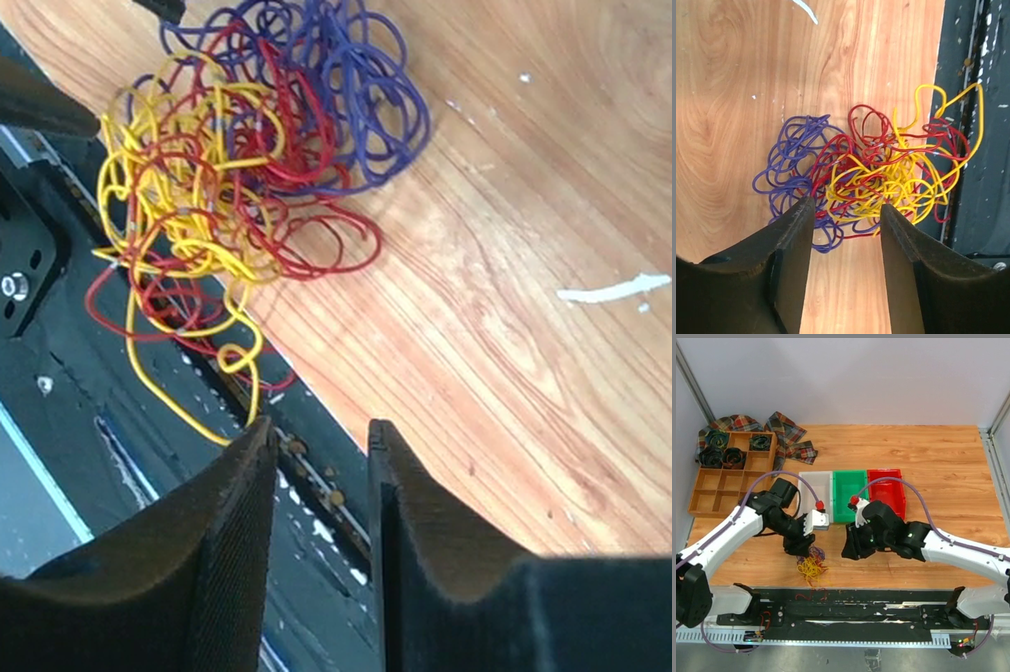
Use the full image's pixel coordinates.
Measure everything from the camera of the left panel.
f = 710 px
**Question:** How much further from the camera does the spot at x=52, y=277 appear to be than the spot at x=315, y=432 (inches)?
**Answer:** 2.4 inches

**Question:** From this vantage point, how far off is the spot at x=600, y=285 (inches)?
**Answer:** 8.8 inches

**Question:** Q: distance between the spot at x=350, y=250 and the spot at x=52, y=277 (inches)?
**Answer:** 6.7 inches

